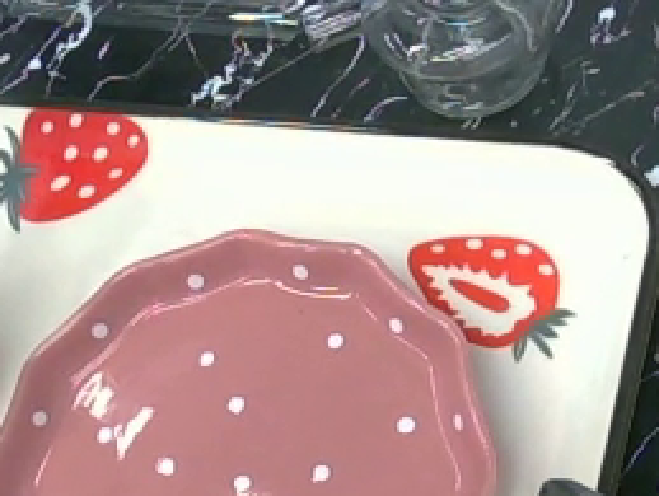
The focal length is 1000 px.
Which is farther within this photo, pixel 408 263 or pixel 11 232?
pixel 11 232

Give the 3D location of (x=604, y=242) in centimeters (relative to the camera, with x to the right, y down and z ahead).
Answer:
(10.0, -0.1, 37.4)

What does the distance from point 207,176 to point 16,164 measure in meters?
0.104

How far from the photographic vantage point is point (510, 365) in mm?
366

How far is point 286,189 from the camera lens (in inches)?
16.89

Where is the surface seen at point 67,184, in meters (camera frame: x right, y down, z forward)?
(-0.123, -0.029, 0.465)

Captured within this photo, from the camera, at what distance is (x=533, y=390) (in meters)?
0.359

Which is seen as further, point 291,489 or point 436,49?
point 436,49

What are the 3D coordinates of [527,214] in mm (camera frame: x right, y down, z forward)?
(75, -12, 392)

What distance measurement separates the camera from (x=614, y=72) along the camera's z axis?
0.422 m

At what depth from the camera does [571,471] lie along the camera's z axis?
33.6cm

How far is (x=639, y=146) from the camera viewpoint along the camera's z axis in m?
0.402

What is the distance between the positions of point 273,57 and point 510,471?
0.228 metres

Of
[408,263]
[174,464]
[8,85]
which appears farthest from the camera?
[8,85]

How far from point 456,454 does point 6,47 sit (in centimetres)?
33.5

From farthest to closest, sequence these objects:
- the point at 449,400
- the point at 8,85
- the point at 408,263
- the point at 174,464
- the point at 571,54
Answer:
the point at 8,85
the point at 571,54
the point at 408,263
the point at 174,464
the point at 449,400

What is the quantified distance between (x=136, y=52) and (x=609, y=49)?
0.728 ft

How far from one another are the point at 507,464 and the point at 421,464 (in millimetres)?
30

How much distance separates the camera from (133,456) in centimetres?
37.6

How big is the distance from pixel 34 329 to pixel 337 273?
0.143 metres

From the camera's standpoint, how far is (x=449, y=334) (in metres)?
0.351

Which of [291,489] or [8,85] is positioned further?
[8,85]

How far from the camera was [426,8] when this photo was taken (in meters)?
0.390
